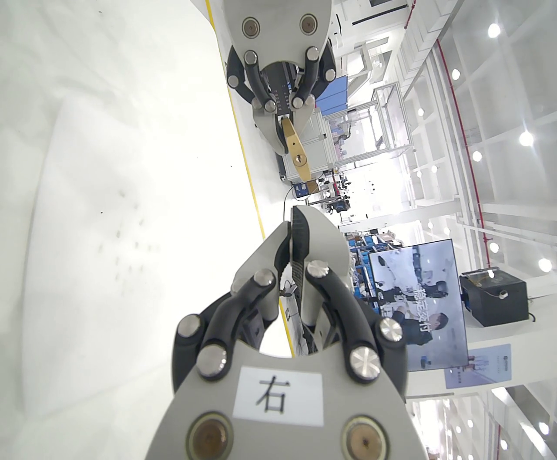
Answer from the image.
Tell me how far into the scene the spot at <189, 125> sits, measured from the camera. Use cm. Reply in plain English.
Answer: The spot at <189, 125> has a depth from the camera of 39.1cm.
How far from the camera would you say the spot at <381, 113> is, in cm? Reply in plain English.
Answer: The spot at <381, 113> lies at roughly 297.9cm from the camera.
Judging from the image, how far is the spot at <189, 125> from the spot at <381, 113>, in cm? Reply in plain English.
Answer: The distance from the spot at <189, 125> to the spot at <381, 113> is 333.5cm.
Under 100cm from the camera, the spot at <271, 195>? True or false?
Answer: false
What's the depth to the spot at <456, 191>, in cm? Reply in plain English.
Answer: The spot at <456, 191> is at a depth of 589.5cm.
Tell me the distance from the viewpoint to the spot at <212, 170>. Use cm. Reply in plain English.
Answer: From the viewpoint of this photo, the spot at <212, 170> is 43.1cm away.
